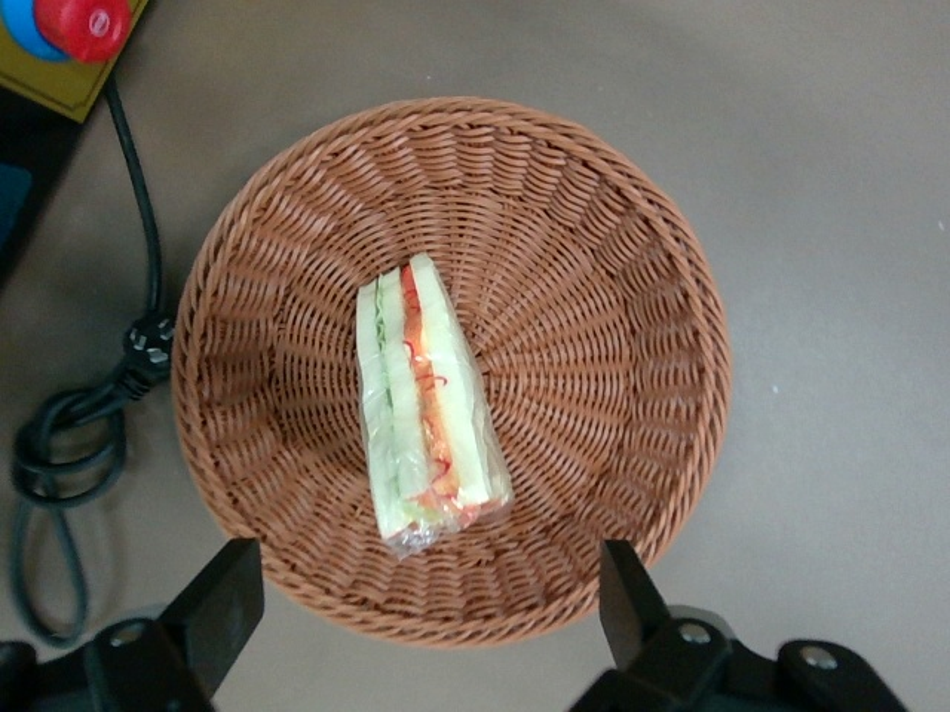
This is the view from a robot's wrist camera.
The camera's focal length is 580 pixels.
Can you tell me the distance from the gripper's fingers to the round brown wicker basket near x=572, y=266? No need to be exact. Answer: The distance from the fingertips to the round brown wicker basket near x=572, y=266 is 22 cm.
